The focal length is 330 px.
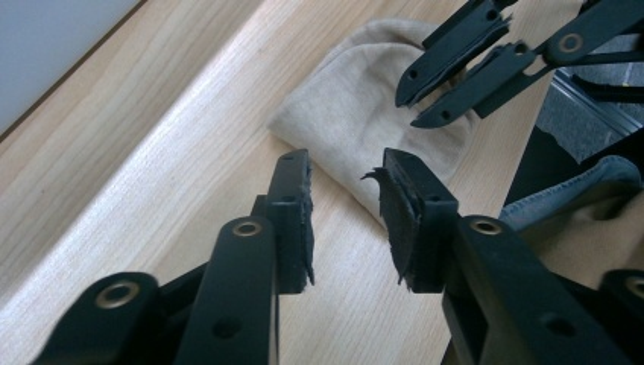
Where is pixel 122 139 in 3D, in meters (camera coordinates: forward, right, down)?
(0.150, -0.091, -0.020)

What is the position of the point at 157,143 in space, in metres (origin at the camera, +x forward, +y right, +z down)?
(0.153, -0.077, -0.018)

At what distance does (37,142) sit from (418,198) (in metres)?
0.161

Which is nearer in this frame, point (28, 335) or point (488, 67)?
point (488, 67)

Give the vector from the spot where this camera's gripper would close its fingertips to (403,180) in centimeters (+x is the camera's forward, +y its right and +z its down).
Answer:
(-2.1, 1.3, -0.8)

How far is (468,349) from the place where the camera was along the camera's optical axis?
6.8 cm

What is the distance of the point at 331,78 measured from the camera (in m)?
0.157

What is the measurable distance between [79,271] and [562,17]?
1.065ft

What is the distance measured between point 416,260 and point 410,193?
0.057 ft

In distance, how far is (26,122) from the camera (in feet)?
0.468

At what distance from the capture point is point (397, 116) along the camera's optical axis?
0.568 ft

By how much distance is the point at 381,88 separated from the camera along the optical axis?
167 millimetres

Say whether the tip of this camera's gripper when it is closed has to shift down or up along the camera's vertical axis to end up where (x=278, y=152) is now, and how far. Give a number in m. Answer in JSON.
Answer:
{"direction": "up", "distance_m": 0.022}

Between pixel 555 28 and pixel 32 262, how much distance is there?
0.327m

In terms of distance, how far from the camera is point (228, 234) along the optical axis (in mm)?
74

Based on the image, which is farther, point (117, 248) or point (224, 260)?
point (117, 248)

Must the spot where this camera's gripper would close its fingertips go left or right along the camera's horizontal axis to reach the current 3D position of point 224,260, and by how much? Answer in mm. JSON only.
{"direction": "left", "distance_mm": 29}

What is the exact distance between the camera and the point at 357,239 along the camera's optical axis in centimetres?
16.4

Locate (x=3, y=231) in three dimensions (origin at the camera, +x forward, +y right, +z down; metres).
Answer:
(0.132, -0.128, 0.020)

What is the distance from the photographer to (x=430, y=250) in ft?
0.273

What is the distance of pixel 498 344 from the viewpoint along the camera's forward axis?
0.055 m

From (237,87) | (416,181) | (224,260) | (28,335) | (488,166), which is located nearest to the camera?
(224,260)

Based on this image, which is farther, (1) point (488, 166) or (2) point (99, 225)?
(1) point (488, 166)

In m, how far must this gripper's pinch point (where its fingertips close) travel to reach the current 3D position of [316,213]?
0.051

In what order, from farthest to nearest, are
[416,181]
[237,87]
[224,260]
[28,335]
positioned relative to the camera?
[237,87] > [28,335] > [416,181] > [224,260]

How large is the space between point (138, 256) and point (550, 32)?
28.6 centimetres

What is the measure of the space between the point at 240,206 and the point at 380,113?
0.083m
